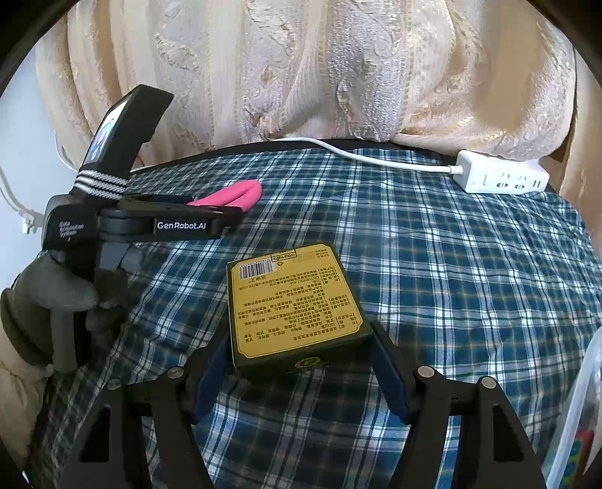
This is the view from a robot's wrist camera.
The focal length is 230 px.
If the white power strip near 484,173 were knocked directly away from the yellow label near 293,299, would it slide toward the left or right edge of the picture? right
Suppose the white power strip near 484,173 were placed in the yellow label near 293,299's spot. Would it appear larger in the camera image than it does now? yes
If someone behind the camera can't find the white power strip near 484,173, should I say check to the right or left of the yellow label near 293,299? right
In a depth map coloured red for near and blue for far, would the yellow label near 293,299 be redder than the white power strip near 484,173? yes
